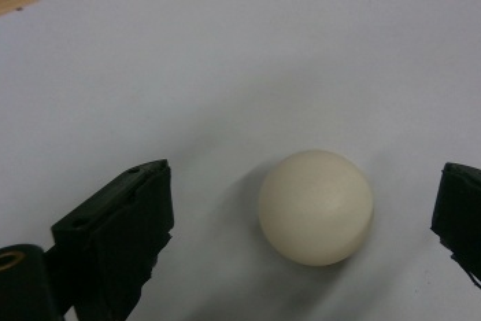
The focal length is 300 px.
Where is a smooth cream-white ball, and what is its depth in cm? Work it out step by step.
Location: (317, 203)
Edge pixels: (315, 150), (315, 265)
Span in the image = 265 - 150 = 115 px
True span ~ 3.8 cm
Distance from the camera = focal length * true span / span in the image = 300 * 3.8 / 115 = 9.9 cm
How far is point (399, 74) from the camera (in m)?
0.159
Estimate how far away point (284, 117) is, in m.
0.141
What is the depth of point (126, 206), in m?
0.071
